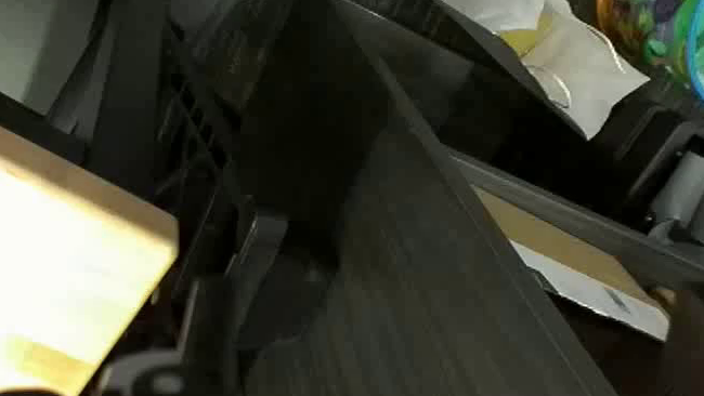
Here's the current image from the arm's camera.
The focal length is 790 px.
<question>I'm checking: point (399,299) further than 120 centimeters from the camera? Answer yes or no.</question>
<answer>no</answer>
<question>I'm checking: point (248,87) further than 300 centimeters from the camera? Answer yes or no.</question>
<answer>no</answer>
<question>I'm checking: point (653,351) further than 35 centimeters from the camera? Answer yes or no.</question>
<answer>yes</answer>
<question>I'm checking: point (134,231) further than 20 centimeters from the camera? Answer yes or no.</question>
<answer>yes</answer>
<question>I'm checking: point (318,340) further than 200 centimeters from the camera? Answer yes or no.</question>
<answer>no</answer>
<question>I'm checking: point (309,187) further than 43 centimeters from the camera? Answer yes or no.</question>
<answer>yes</answer>
